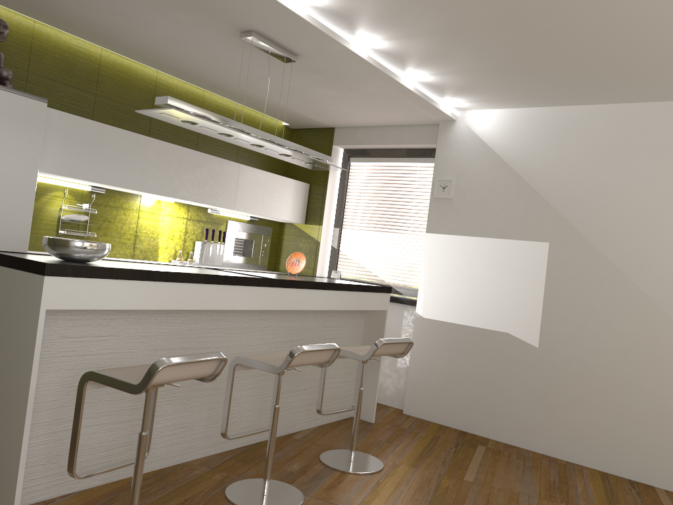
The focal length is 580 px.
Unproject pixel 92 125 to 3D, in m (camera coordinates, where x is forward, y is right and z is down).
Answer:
(4.13, -1.73, -0.90)

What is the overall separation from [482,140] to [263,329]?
8.40 ft

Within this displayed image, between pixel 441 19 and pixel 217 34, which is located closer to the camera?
pixel 441 19

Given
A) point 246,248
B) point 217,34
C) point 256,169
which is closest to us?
point 217,34

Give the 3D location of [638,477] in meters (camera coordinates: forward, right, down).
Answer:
(4.16, 2.16, 1.60)

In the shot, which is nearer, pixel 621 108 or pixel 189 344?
pixel 189 344

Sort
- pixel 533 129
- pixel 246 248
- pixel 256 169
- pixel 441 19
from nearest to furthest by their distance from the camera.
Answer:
pixel 441 19 < pixel 533 129 < pixel 256 169 < pixel 246 248

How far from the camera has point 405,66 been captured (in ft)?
13.9

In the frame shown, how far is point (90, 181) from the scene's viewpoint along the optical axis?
4167 mm

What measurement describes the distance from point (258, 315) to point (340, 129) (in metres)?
2.84

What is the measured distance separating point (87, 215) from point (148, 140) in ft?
2.46

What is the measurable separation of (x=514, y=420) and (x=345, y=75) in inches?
119

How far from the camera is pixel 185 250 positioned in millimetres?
5345

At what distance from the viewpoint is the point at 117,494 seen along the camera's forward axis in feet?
9.57

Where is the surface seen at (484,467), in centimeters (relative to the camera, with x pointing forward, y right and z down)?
(404, 103, 149)

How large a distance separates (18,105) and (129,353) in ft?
5.76

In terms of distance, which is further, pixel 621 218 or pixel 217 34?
pixel 621 218

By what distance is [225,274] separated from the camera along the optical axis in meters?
3.48

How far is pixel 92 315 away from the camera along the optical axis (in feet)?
9.40

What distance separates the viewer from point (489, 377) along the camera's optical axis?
15.9 feet

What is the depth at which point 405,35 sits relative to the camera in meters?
3.67

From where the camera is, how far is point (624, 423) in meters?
4.25

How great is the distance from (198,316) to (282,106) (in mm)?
2729
